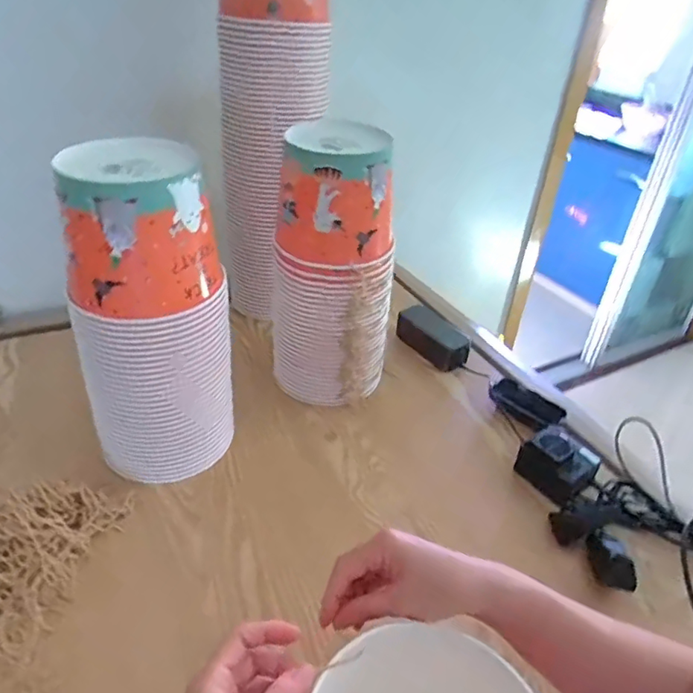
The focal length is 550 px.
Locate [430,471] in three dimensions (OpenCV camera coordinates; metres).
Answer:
(0.112, 0.166, 0.729)

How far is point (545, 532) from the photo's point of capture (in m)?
0.646

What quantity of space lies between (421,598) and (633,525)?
36.7cm

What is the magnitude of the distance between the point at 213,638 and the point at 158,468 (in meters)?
0.201

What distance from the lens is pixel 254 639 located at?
375mm

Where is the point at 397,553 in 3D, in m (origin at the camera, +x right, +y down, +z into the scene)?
(0.039, 0.158, 0.421)

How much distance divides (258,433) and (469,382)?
32.5 cm

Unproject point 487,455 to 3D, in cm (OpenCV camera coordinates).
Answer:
(19.1, 14.7, 74.5)

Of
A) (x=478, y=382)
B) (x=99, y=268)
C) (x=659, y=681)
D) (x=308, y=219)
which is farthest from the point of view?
(x=478, y=382)

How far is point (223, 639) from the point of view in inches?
21.18

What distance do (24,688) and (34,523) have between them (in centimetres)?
14.5

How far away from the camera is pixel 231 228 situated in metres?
0.960

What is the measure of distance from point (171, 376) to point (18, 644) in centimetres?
27.2

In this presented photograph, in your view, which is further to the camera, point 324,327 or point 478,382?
point 478,382

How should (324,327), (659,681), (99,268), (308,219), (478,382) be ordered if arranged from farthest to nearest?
(478,382) → (324,327) → (308,219) → (99,268) → (659,681)

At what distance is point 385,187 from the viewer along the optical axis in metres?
0.649

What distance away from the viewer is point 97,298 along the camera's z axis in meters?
0.533

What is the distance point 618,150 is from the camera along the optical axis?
2408mm

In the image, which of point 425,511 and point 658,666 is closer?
point 658,666

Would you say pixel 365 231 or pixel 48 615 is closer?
pixel 48 615

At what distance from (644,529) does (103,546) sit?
1.993ft

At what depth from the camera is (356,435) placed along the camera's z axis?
0.763 metres

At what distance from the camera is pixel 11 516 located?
1.778ft
